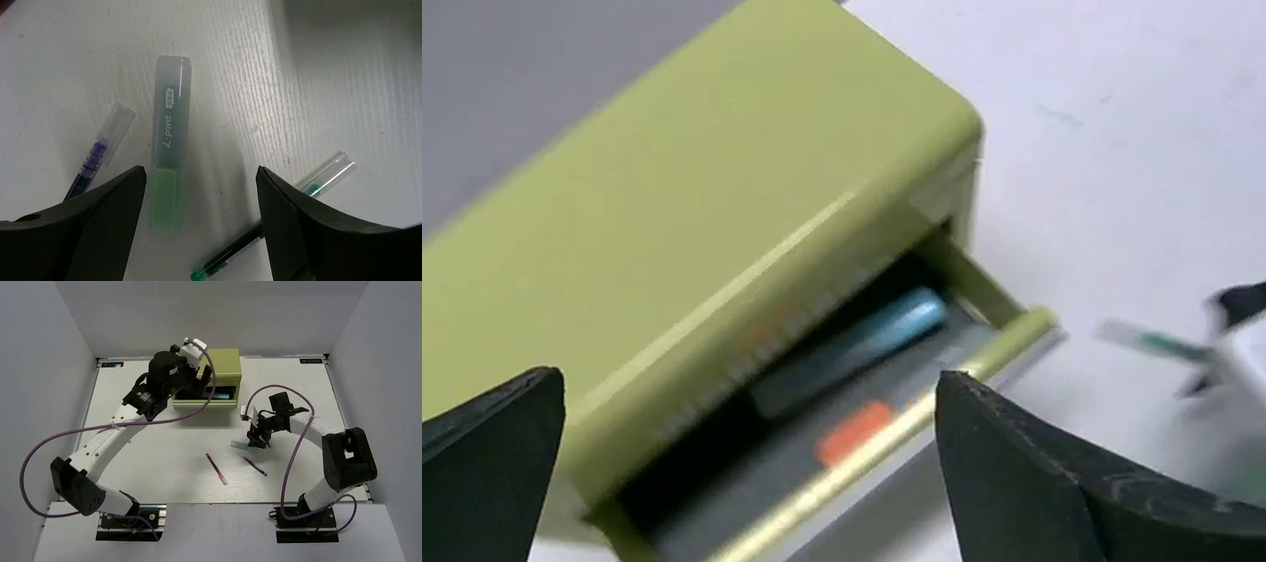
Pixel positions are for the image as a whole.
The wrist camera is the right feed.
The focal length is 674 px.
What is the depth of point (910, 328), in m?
0.375
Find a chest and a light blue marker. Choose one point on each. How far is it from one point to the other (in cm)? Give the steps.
Chest: at (681, 218), depth ≈ 30.2 cm
Light blue marker: at (860, 346), depth ≈ 37.5 cm
Gap across the image ≈ 10.9 cm
Depth gap = 37.5 - 30.2 = 7.3 cm
Straight-line distance = √(gap across the image² + depth gap²) = √(10.9² + 7.3²) = 13.1 cm
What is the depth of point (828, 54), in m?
0.322
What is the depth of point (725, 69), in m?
0.330
